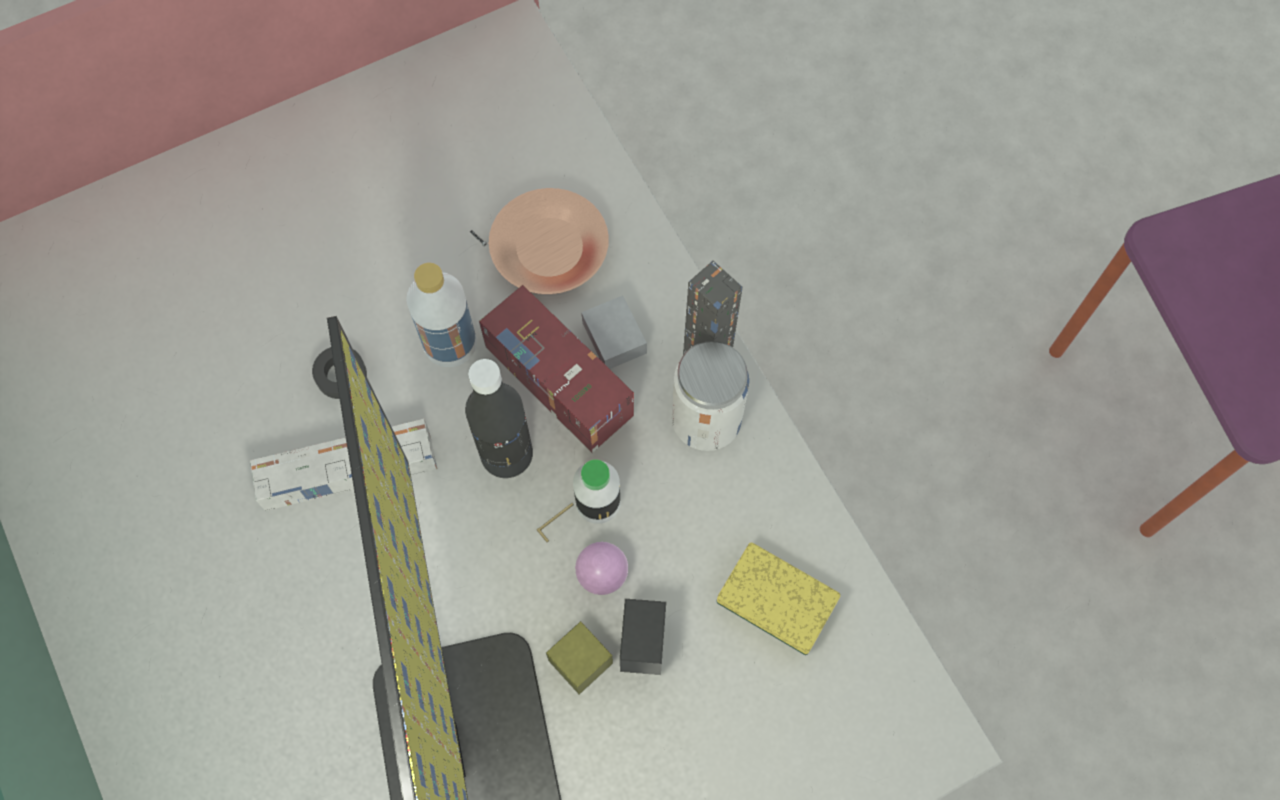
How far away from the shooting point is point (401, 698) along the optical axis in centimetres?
94.0

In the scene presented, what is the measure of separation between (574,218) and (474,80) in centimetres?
24.3

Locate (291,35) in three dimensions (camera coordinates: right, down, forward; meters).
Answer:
(-0.415, -0.434, 1.574)

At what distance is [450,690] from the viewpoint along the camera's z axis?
4.539ft

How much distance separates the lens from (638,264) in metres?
1.58

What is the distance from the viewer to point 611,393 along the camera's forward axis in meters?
1.44

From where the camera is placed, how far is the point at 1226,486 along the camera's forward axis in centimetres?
246.0

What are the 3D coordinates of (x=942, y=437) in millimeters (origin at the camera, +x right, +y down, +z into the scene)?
(571, 71, 2496)

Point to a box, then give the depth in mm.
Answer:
(557,368), 1452 mm

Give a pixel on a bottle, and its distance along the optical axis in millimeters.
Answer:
(597, 491), 1385 millimeters

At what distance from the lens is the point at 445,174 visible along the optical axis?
64.05 inches

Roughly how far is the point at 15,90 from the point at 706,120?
157.2 centimetres

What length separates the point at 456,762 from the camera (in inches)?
47.30

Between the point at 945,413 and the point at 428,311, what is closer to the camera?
the point at 428,311

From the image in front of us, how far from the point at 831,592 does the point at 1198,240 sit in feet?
3.63

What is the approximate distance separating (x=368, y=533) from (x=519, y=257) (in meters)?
0.67

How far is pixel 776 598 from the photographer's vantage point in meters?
1.41

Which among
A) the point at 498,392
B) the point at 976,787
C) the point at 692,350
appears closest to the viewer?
the point at 498,392

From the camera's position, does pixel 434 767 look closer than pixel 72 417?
Yes
